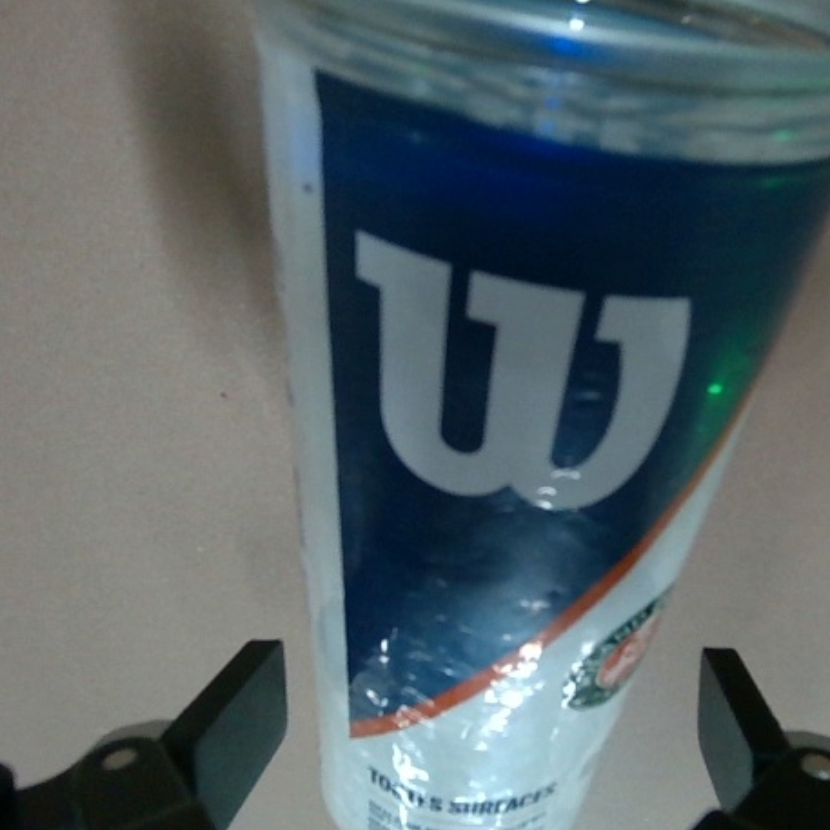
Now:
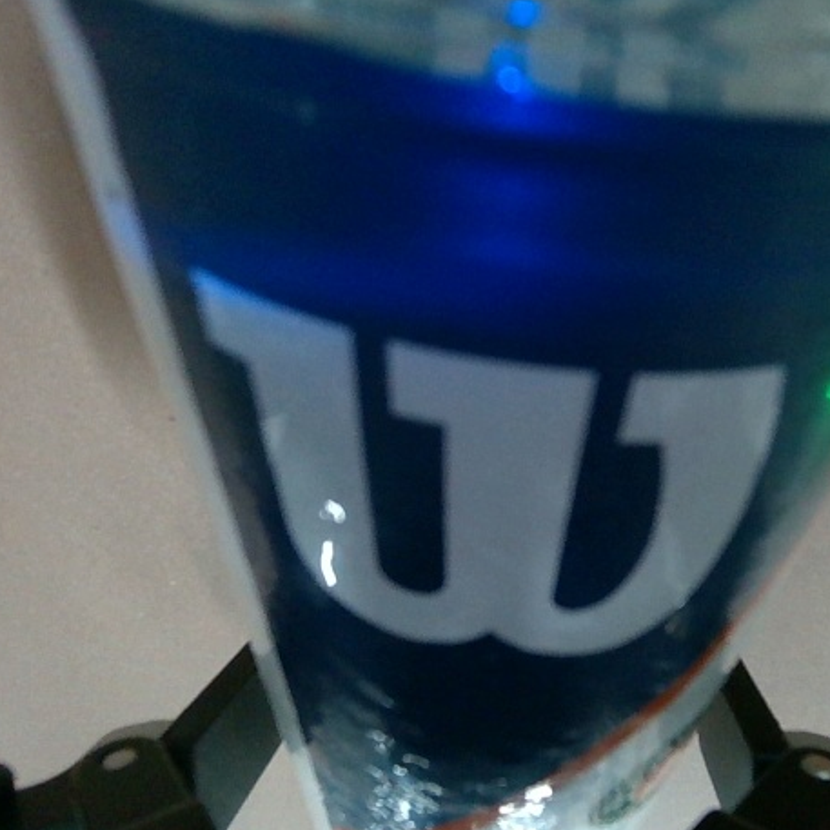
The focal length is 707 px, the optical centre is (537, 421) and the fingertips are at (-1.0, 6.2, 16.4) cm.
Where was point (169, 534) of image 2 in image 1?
[204, 502]
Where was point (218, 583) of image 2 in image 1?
[240, 551]
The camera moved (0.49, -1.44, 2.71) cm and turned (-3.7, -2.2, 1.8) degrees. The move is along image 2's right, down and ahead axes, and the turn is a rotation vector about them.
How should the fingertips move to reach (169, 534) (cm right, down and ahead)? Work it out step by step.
Same point in image 1: (204, 502)
Lens distortion: small
Without the rotation = (204, 502) rotated by (3.7, 2.2, -1.8) degrees = (240, 465)
Parallax in x = 240 - 169 = 71 px
Pixels from centre = 240 - 537 = -297 px
Depth = (focal length * move right - pixels from centre * move ahead) / parallax = (707 * 0.49 - (-297) * 2.71) / 71 = (346.43 - (-804.87)) / 71 = 1151.3 / 71 = 16.2 cm
Right of the camera = (x - centre x) * depth / focal length = (169 - 537) * 16.2 / 707 = -8.4 cm
Down from the camera = (y - centre y) * depth / focal length = (534 - 421) * 16.2 / 707 = 2.6 cm
Offset = (right, down, depth) - fingertips = (-8.4, 2.6, 16.2) - (-1.0, 6.2, 16.4) = (-7.4, -3.6, -0.2) cm
Between the fingers? no
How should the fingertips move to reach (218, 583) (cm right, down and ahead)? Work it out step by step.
Same point in image 1: (240, 551)
Lens distortion: small
Without the rotation = (240, 551) rotated by (3.7, 2.2, -1.8) degrees = (278, 511)
Parallax in y = 511 - 583 = -72 px
Pixels from centre = 511 - 421 = 90 px
Depth = (focal length * move down - pixels from centre * move ahead) / parallax = (707 * (-1.44) - 90 * 2.71) / (-72) = (-1018.08 - 243.9) / (-72) = -1261.98 / (-72) = 17.5 cm
Right of the camera = (x - centre x) * depth / focal length = (218 - 537) * 17.5 / 707 = -7.9 cm
Down from the camera = (y - centre y) * depth / focal length = (583 - 421) * 17.5 / 707 = 4.0 cm
Offset = (right, down, depth) - fingertips = (-7.9, 4.0, 17.5) - (-1.0, 6.2, 16.4) = (-6.9, -2.2, 1.1) cm
Between the fingers? no
